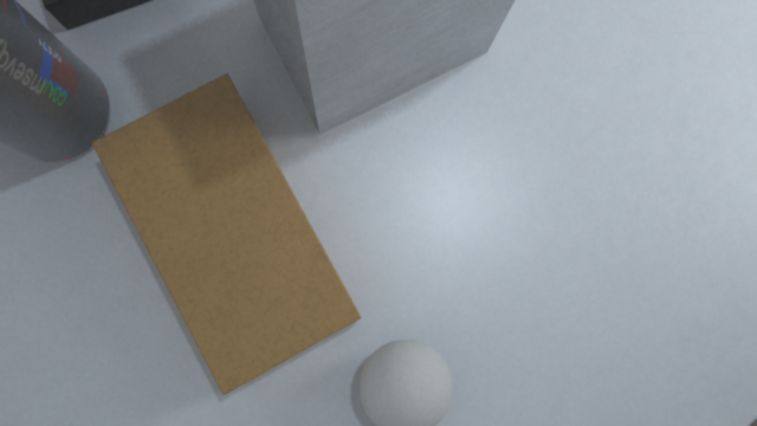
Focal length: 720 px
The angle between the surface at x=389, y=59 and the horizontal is 90 degrees.
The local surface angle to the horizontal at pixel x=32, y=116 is 90 degrees.
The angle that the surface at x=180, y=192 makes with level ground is 0 degrees.
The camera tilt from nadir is 8 degrees.
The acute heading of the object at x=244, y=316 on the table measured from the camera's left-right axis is 61 degrees.
